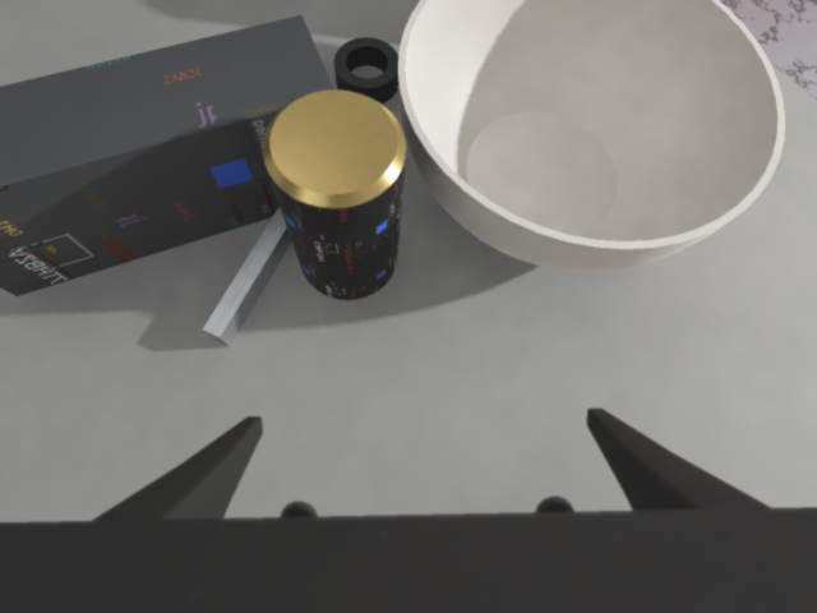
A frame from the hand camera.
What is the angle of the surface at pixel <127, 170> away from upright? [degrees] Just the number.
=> 0
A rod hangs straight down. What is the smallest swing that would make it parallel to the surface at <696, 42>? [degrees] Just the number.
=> 9
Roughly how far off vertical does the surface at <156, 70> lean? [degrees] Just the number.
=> 90
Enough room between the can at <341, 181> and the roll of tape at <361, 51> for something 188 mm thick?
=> No
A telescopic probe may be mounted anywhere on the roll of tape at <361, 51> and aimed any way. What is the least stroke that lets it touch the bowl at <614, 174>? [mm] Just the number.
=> 43
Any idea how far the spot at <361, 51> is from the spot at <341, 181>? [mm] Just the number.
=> 221
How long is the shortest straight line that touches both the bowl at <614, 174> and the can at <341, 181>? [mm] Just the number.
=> 13
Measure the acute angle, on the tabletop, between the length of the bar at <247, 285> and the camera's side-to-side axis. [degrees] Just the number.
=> 66
